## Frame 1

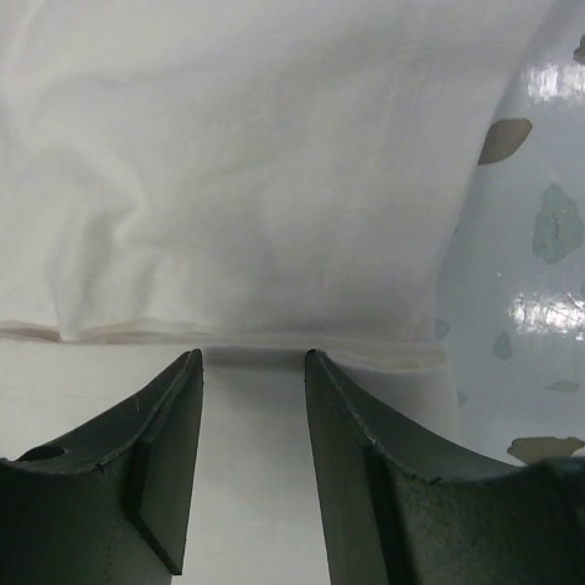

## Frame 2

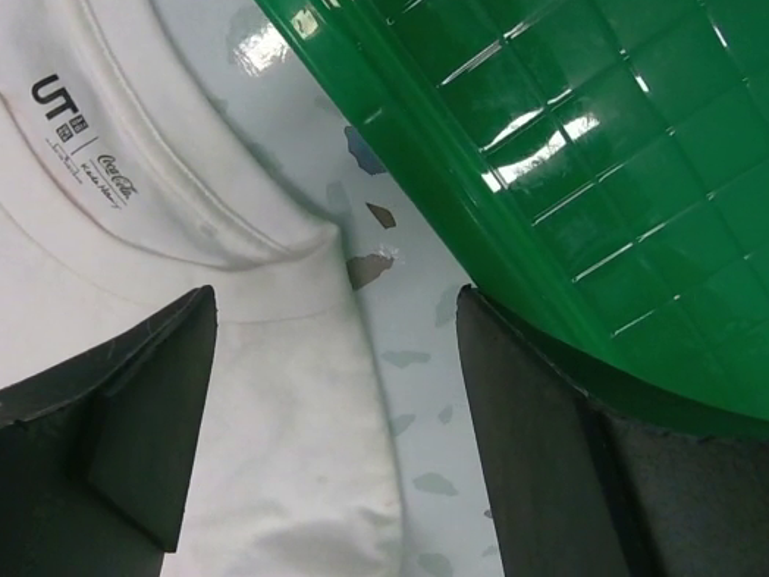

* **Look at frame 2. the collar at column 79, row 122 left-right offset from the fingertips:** Left: 90 mm
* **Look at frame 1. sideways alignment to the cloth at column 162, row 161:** Left: 27 mm
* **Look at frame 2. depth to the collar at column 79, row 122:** 200 mm
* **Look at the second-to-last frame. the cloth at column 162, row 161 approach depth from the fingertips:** 44 mm
